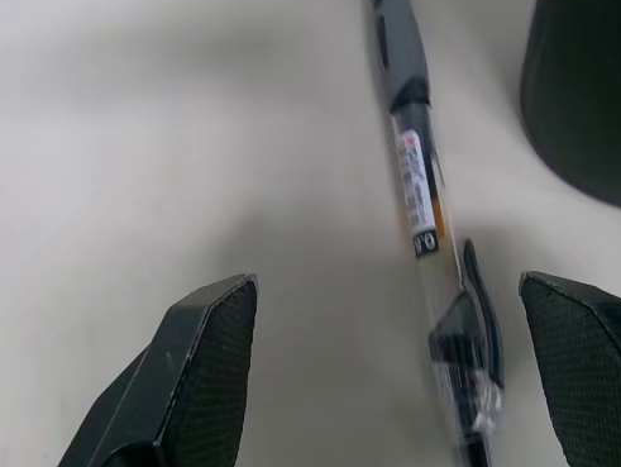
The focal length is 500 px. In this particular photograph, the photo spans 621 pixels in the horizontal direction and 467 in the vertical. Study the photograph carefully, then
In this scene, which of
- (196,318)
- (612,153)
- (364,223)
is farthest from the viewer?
(364,223)

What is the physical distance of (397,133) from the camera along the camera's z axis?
127 mm

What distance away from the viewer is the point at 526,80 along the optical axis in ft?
0.376

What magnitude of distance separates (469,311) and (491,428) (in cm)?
2.5

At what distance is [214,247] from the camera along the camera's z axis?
133 millimetres

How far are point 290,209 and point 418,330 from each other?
4.6 centimetres

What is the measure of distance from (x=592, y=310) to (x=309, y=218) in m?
0.075

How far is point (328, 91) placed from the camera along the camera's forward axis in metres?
0.143

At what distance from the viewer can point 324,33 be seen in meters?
0.149

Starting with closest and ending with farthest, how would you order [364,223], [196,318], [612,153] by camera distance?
[196,318] → [612,153] → [364,223]

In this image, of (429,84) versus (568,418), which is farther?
(429,84)

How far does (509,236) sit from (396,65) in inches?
2.09

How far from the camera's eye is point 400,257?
12.4 cm

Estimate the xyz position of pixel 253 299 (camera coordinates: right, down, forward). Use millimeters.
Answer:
(-12, 14, 107)

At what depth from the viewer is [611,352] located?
6.6cm

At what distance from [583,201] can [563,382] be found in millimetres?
56

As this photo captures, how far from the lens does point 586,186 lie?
117 millimetres

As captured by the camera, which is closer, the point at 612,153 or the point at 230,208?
the point at 612,153

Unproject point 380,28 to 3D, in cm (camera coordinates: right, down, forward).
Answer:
(1.9, -5.7, 13.8)

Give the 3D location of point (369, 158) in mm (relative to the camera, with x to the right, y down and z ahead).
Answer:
(16, -20, 134)

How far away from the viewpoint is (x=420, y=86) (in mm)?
128

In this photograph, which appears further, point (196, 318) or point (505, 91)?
point (505, 91)

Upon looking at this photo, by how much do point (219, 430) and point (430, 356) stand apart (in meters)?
0.057
